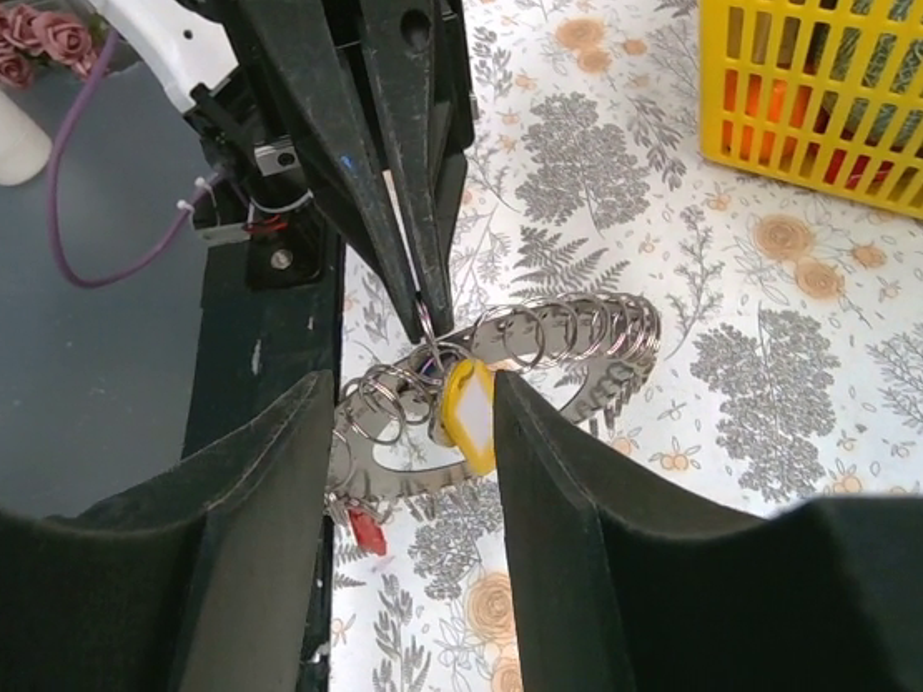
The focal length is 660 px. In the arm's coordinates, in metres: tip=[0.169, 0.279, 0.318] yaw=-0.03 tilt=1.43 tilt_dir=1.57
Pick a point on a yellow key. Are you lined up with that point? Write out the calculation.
Yellow key: at (468, 400)
Spot straight below the gripper: (444, 441)
Error right in the picture ≈ 0.008 m
Error up in the picture ≈ 0.009 m
Picture right, in the arm's axes = (cos(yaw), sin(yaw)) = (cos(-0.03), sin(-0.03)) = (1.000, -0.030)
Picture up, in the arm's axes = (-sin(yaw), cos(yaw)) = (0.030, 1.000)
Move = error right × picture right + error up × picture up = 0.008 × (1.000, -0.030) + 0.009 × (0.030, 1.000) = (0.008, 0.009) m
Target = tip + move = (0.169, 0.279) + (0.008, 0.009) = (0.177, 0.288) m
Distance to move = √(0.008² + 0.009²) = 0.012 m
Lined up (within 0.02 m)? 0.012 < 0.02, so yes
